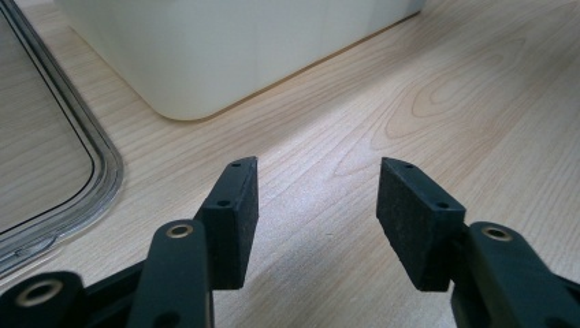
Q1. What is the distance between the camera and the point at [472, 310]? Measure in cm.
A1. Roughly 6.1 cm.

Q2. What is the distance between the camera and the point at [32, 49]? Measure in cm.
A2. Roughly 20.6 cm.

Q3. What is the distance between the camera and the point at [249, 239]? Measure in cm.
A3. Roughly 8.6 cm.

